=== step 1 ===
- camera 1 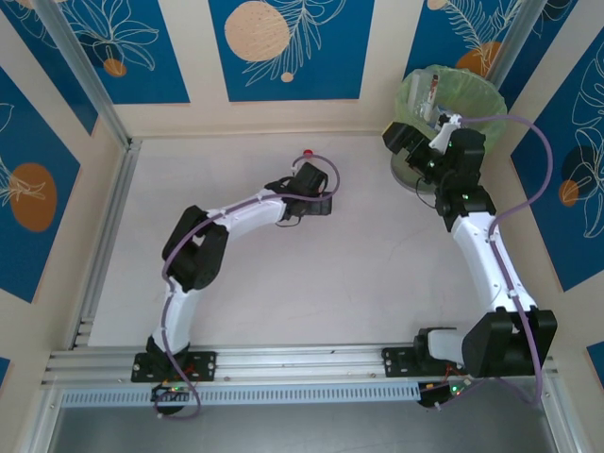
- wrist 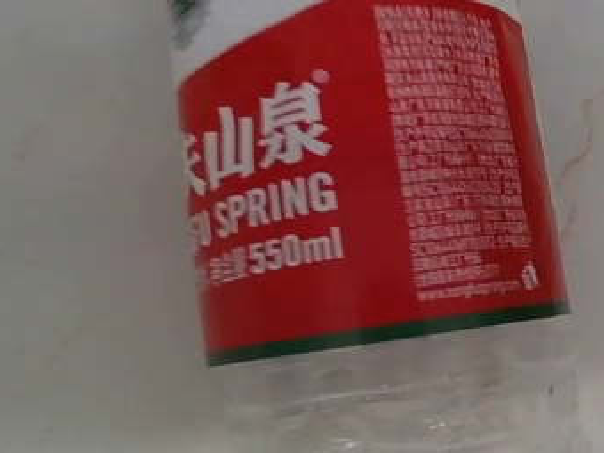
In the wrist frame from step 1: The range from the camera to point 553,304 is 10.9 cm.
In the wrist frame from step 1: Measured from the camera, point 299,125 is 10.8 cm away.
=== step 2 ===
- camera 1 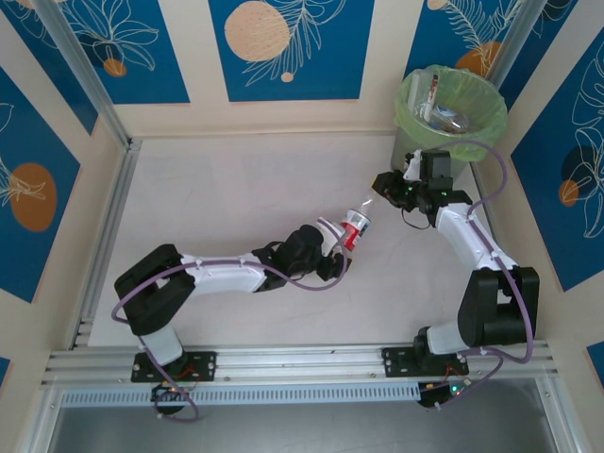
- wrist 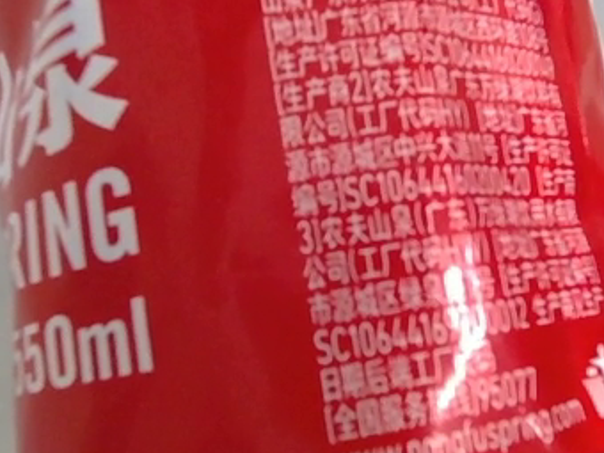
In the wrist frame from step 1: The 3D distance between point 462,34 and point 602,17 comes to 8.1 cm.
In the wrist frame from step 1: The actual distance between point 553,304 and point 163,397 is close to 8.7 cm.
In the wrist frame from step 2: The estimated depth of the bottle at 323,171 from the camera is 5.4 cm.
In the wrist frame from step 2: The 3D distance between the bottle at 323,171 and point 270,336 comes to 1.3 cm.
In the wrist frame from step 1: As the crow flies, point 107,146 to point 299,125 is 7.2 cm.
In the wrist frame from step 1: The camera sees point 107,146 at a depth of 16.6 cm.
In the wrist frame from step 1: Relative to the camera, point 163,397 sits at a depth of 15.5 cm.
